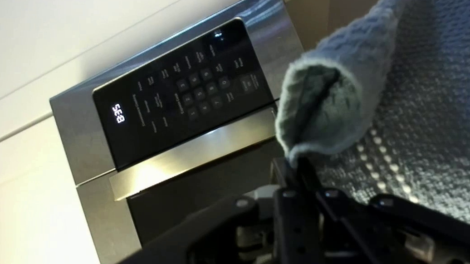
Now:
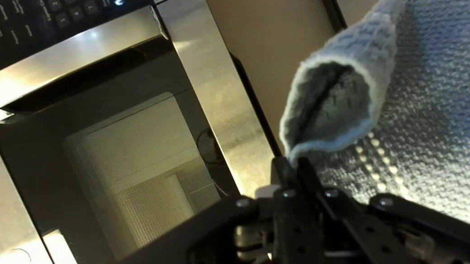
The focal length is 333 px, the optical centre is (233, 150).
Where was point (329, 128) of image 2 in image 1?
moved
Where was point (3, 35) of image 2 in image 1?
[145, 125]
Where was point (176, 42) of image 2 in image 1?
hidden
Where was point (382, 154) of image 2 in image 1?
moved
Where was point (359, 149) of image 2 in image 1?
moved
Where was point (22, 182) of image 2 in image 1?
hidden
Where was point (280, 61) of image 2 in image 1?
hidden
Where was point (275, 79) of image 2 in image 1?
hidden
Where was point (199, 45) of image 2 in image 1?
hidden
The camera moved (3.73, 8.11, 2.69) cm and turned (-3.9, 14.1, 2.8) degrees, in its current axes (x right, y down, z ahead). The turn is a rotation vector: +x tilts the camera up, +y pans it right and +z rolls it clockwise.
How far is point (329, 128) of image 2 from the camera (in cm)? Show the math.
Same point in image 1: it moved, so can't triangulate
Estimated depth ≈ 15.2 cm
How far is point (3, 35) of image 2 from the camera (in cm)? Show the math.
Same point in image 1: (145, 125)
Lens distortion: small
With the camera's turn undone = (145, 125) rotated by (3.9, -14.1, -2.8) degrees = (46, 105)
Disparity in y = 105 - 35 = 70 px
Pixels from centre = 105 - 150 = -45 px
Depth = (focal length × move down - pixels from centre × move ahead) / disparity = (333 × 8.11 - (-45) × 2.69) / 70 = (2700.63 - (-121.05)) / 70 = 2821.68 / 70 = 40.3 cm
